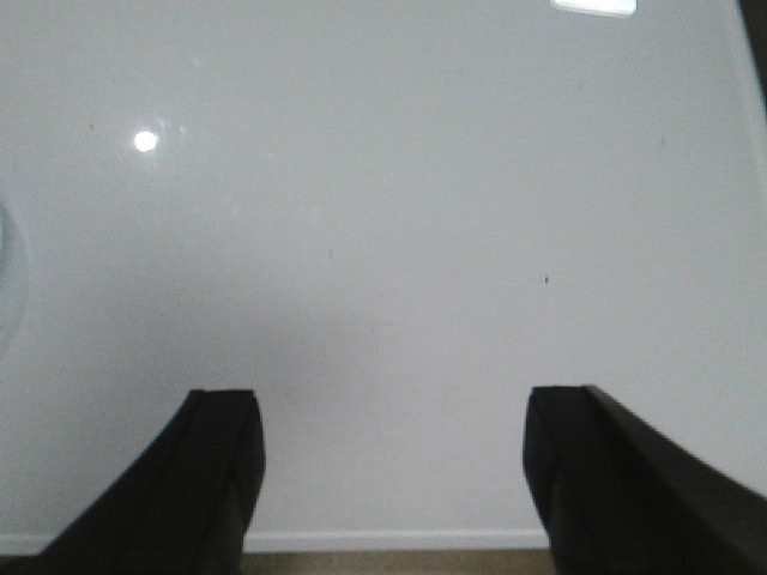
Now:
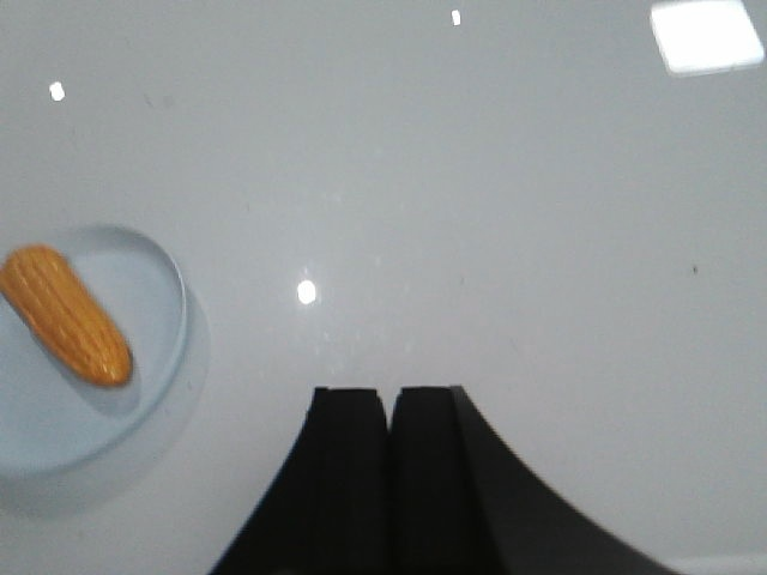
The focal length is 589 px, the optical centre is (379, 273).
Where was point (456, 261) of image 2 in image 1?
[329, 239]
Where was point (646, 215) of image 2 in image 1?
[516, 223]
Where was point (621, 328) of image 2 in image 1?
[471, 336]
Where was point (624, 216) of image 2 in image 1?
[497, 221]
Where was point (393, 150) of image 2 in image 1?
[280, 91]
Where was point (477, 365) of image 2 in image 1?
[333, 355]
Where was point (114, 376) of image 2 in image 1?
out of view
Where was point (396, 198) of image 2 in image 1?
[276, 151]
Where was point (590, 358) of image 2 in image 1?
[439, 362]
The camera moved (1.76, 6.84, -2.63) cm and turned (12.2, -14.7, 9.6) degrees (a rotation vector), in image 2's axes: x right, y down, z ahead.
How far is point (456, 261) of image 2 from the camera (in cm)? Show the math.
In image 1: (329, 239)
Lens distortion: small
Without the rotation = (329, 239) rotated by (-12.2, 14.7, -9.6) degrees = (487, 362)
Disparity in y = 362 - 261 = 101 px
Pixels from centre = 362 - 273 = 89 px
Depth = (focal length * move down - pixels from centre * move ahead) / disparity = (589 * 6.84 - 89 * (-2.63)) / 101 = (4028.76 - (-234.07)) / 101 = 4262.83 / 101 = 42.2 cm
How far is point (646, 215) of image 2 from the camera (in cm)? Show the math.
In image 1: (516, 223)
Lens distortion: small
Without the rotation = (516, 223) rotated by (-12.2, 14.7, -9.6) degrees = (689, 312)
Disparity in y = 312 - 215 = 97 px
Pixels from centre = 312 - 273 = 39 px
Depth = (focal length * move down - pixels from centre * move ahead) / disparity = (589 * 6.84 - 39 * (-2.63)) / 97 = (4028.76 - (-102.57)) / 97 = 4131.33 / 97 = 42.6 cm
